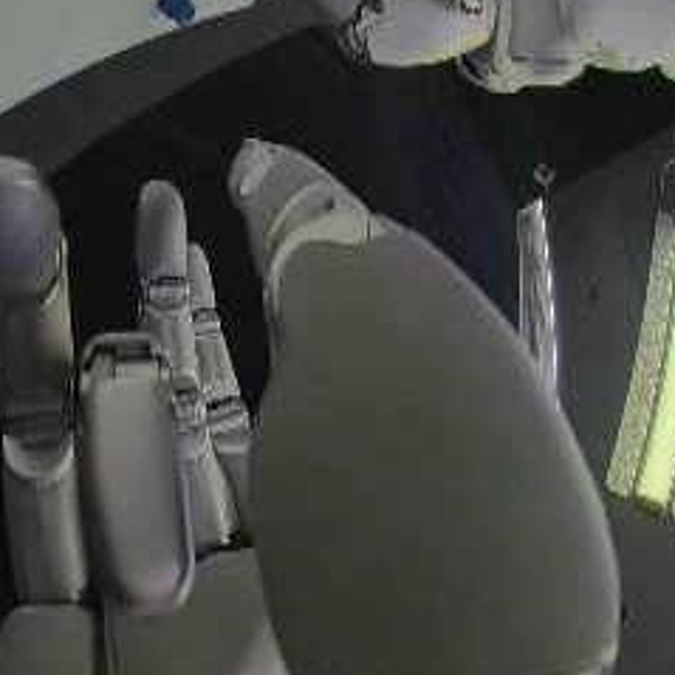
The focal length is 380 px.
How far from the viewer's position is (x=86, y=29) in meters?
0.152

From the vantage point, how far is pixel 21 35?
0.112 metres

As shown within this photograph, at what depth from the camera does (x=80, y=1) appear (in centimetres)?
13.1

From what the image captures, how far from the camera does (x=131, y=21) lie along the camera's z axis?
183 mm

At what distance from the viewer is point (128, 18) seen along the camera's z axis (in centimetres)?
17.8

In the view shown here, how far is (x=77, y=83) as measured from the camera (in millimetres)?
185

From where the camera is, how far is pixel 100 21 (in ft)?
0.515

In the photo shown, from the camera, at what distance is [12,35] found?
10.7 cm

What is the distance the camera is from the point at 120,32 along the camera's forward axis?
0.599 feet
